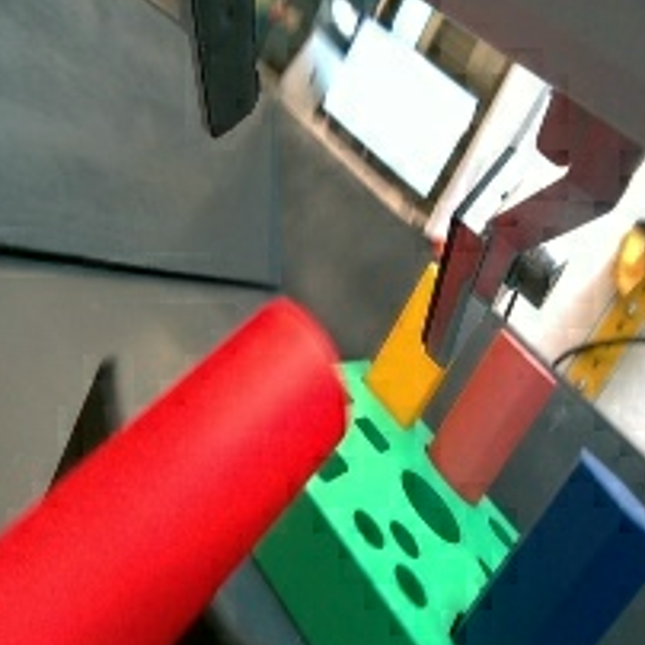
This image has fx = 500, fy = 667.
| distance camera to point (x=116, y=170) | 16.4 in |
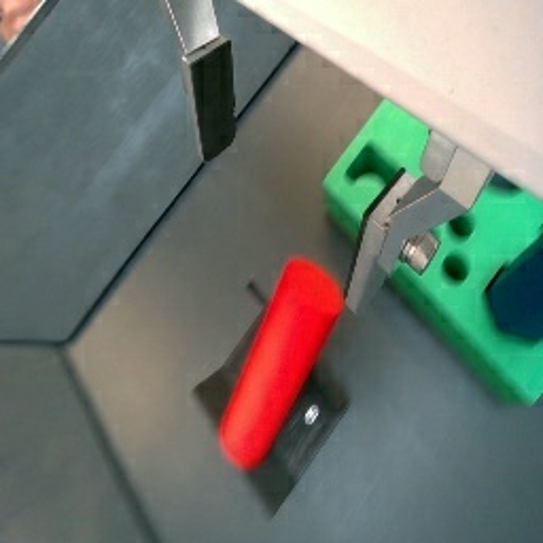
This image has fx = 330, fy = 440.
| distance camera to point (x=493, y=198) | 11.8 in |
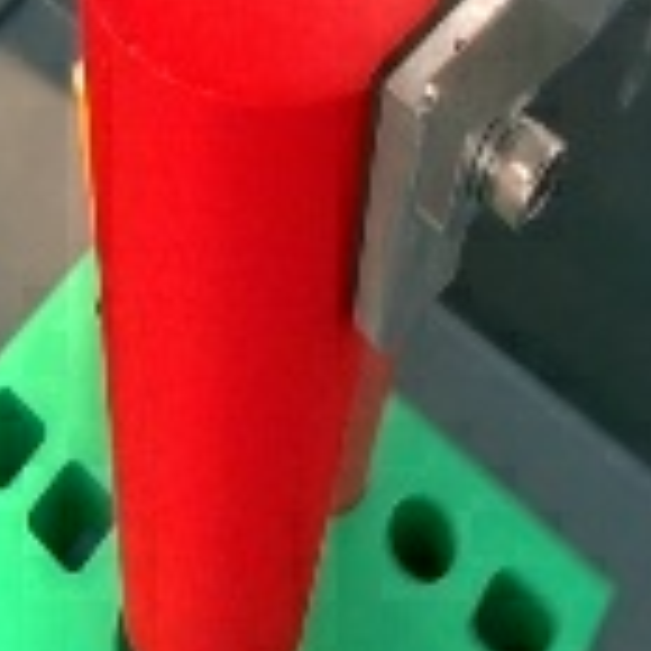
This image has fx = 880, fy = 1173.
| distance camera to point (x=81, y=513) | 13.8 in |
